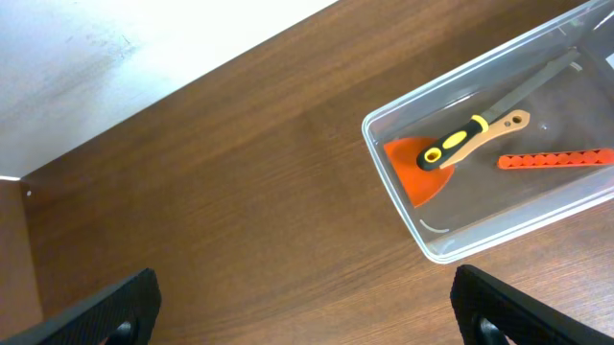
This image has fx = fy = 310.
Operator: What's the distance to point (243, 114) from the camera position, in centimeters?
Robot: 51.9 centimeters
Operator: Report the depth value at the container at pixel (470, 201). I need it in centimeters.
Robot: 41.5 centimeters
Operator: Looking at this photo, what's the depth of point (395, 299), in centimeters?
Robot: 42.0 centimeters
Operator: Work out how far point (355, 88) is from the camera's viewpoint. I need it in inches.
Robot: 18.8 inches
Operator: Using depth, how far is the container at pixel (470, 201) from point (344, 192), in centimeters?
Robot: 16.9 centimeters
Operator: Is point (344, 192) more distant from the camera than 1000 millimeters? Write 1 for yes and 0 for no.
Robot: 0
